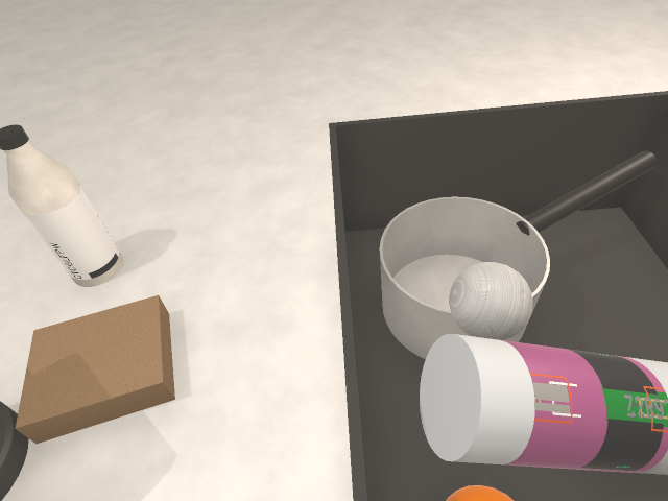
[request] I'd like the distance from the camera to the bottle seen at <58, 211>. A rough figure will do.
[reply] 53 cm.
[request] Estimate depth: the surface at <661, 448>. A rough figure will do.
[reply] 32 cm.
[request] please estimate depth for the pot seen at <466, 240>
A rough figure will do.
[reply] 57 cm.
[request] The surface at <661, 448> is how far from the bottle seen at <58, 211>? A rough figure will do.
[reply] 62 cm.
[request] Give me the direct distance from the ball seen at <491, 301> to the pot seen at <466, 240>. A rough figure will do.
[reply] 23 cm.
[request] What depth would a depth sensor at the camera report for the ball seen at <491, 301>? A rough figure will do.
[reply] 35 cm.
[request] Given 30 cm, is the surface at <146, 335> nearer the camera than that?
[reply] No.
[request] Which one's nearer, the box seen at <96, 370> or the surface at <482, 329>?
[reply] The surface at <482, 329>.
